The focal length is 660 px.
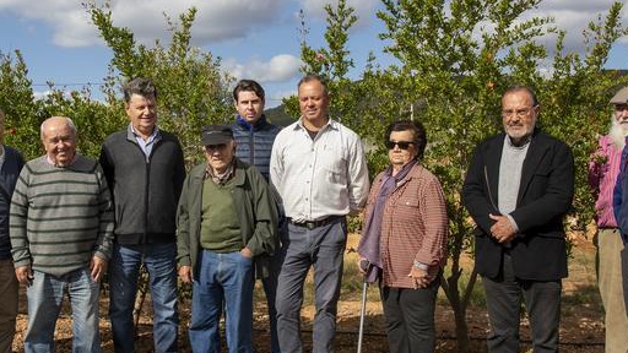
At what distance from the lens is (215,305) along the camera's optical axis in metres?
4.97

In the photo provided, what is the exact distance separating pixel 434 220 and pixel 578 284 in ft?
24.4

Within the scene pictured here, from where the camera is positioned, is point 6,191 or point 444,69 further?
point 444,69

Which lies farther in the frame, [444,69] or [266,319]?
[266,319]

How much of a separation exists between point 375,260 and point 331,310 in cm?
57

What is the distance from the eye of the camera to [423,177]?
472 cm

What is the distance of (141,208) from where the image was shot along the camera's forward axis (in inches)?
189

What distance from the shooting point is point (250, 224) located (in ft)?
15.7

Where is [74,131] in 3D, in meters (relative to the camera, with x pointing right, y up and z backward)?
(-1.77, 0.33, -4.67)

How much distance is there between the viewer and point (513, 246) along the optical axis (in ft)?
14.7

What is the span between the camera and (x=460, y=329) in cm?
604

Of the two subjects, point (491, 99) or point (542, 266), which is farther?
point (491, 99)

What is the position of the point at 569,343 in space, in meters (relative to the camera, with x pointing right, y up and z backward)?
(2.43, -1.60, -6.67)

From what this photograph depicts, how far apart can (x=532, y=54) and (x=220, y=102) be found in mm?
3135

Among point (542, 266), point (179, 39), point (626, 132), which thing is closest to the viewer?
point (542, 266)

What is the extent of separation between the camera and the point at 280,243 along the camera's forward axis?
5.02m

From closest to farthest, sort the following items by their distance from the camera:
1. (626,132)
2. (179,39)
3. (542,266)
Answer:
(542,266)
(626,132)
(179,39)

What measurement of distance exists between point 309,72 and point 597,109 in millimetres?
2434

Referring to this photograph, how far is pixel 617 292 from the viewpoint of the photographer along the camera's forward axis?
5317mm

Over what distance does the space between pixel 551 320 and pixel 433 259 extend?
2.66 ft

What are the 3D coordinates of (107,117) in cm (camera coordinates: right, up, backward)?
(-213, 61, -657)

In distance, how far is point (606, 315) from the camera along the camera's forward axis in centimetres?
536

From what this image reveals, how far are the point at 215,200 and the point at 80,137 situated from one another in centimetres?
247
